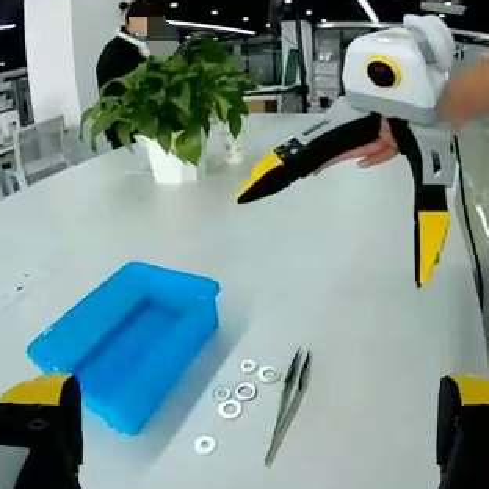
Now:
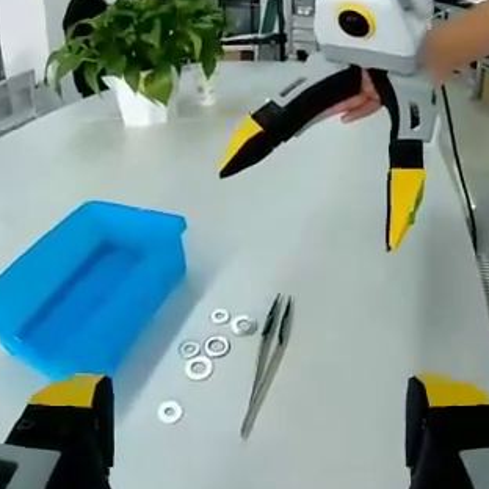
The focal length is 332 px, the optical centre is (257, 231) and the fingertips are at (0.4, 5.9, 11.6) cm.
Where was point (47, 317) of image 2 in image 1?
[94, 363]
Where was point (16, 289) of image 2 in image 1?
[66, 338]
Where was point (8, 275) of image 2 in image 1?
[59, 325]
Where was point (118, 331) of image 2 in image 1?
[158, 378]
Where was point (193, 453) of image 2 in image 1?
[224, 478]
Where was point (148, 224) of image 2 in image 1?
[184, 286]
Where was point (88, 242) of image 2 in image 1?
[130, 299]
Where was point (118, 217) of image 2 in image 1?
[157, 277]
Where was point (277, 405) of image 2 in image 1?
[300, 437]
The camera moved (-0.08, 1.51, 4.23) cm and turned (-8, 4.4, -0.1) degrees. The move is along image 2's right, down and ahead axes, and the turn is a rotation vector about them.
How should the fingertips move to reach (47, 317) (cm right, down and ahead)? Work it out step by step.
In image 1: (94, 363)
Lens distortion: too large to triangulate
Depth by eye ≈ 23.9 cm
Right of the camera ≈ -18.2 cm
Down from the camera ≈ 7.5 cm
Offset = (right, down, depth) − fingertips = (-18.2, 7.5, 23.9) − (0.4, 5.9, 11.6) = (-18.6, 1.6, 12.3) cm
If I closed now, would that point be between the fingertips? no
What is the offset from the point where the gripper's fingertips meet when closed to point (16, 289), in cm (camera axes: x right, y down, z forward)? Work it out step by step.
In image 1: (66, 338)
Lens distortion: too large to triangulate
Depth by eye ≈ 22.4 cm
Right of the camera ≈ -20.5 cm
Down from the camera ≈ 4.9 cm
Offset = (right, down, depth) − fingertips = (-20.5, 4.9, 22.4) − (0.4, 5.9, 11.6) = (-20.9, -1.0, 10.8) cm
If I closed now, would that point be between the fingertips? no
